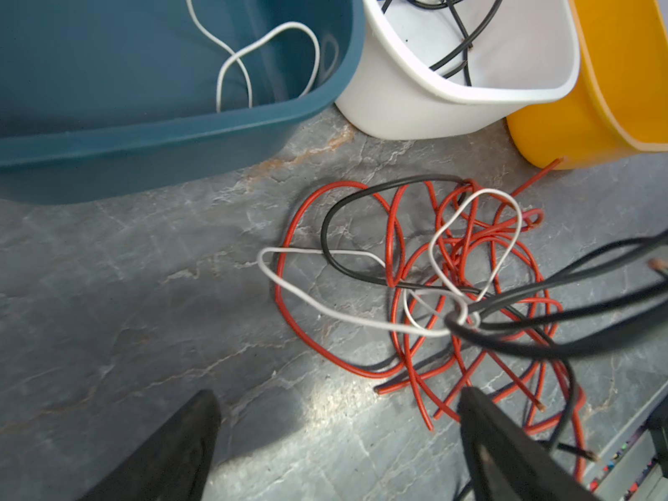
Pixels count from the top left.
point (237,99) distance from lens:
15 cm.
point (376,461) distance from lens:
15 cm.
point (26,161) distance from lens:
6 cm.
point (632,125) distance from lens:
27 cm.
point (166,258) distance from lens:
13 cm.
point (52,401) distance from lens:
11 cm.
